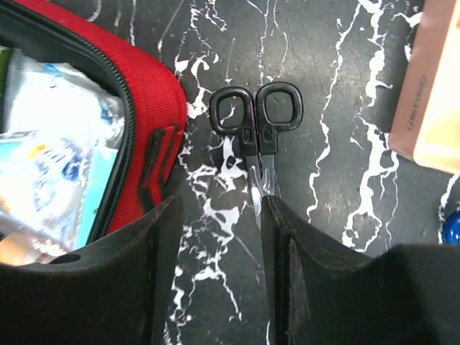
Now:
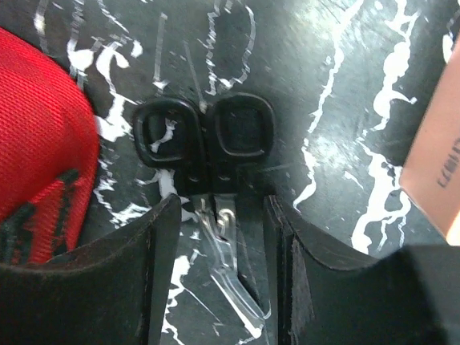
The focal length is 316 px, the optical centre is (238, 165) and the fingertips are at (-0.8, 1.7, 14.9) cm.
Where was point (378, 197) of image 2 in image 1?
[375, 156]
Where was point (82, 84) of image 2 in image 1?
[179, 81]
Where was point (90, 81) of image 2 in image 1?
[184, 79]
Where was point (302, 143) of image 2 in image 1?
[320, 117]
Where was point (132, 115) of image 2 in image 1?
[209, 100]
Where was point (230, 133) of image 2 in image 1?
[272, 109]
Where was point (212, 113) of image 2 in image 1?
[261, 97]
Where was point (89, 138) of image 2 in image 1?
[180, 117]
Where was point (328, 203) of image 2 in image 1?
[339, 161]
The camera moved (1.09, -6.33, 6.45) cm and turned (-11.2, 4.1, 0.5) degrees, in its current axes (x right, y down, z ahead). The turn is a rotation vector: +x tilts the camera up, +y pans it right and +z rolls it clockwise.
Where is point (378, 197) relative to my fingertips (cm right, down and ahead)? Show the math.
In image 1: (375, 156)
Lens distortion: small
Corrected for the turn = (375, 156) rotated by (11.2, -4.1, -0.5) degrees = (352, 93)
Disparity in y = 93 − 197 = -104 px
Pixels from centre = 93 − 165 = -72 px
Depth = (focal length × move down − pixels from centre × move ahead) ÷ disparity = (316 × (-6.33) − (-72) × 6.45) ÷ (-104) = (-2000.28 − (-464.4)) ÷ (-104) = -1535.88 ÷ (-104) = 14.8 cm
Right of the camera = (x − centre x) × depth ÷ focal length = (378 − 238) × 14.8 ÷ 316 = 6.6 cm
Down from the camera = (y − centre y) × depth ÷ focal length = (197 − 165) × 14.8 ÷ 316 = 1.5 cm
From the fingertips = (right, down, depth) − fingertips = (6.6, 1.5, 14.8) − (-0.8, 1.7, 14.9) = (7.4, -0.2, -0.1) cm
Between the fingers? no
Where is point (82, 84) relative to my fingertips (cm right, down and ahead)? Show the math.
In image 1: (179, 81)
Lens distortion: small
Corrected for the turn = (179, 81) rotated by (11.2, -4.1, -0.5) degrees = (149, 9)
Disparity in y = 9 − 84 = -75 px
Pixels from centre = 9 − 165 = -156 px
Depth = (focal length × move down − pixels from centre × move ahead) ÷ disparity = (316 × (-6.33) − (-156) × 6.45) ÷ (-75) = (-2000.28 − (-1006.2)) ÷ (-75) = -994.08 ÷ (-75) = 13.3 cm
Right of the camera = (x − centre x) × depth ÷ focal length = (82 − 238) × 13.3 ÷ 316 = -6.6 cm
Down from the camera = (y − centre y) × depth ÷ focal length = (84 − 165) × 13.3 ÷ 316 = -3.4 cm
From the fingertips = (right, down, depth) − fingertips = (-6.6, -3.4, 13.3) − (-0.8, 1.7, 14.9) = (-5.8, -5.1, -1.6) cm
Between the fingers? no
